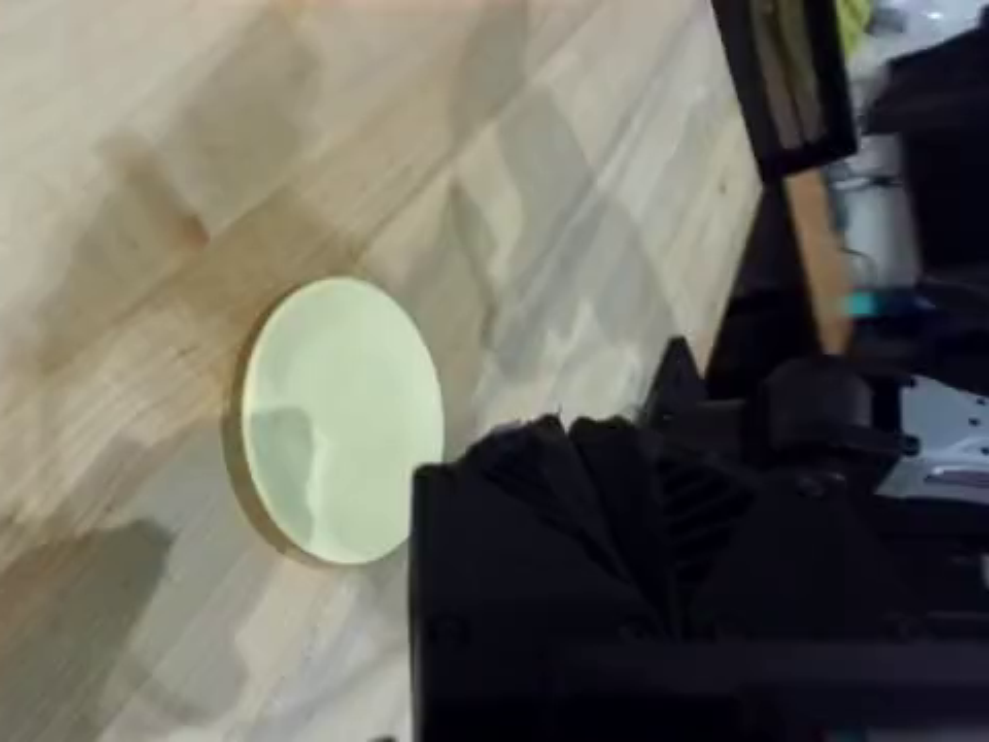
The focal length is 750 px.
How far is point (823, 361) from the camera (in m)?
0.480
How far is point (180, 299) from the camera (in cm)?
25.5
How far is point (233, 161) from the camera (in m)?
0.278
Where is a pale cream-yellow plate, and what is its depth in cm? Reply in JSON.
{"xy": [343, 421], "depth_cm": 30.6}
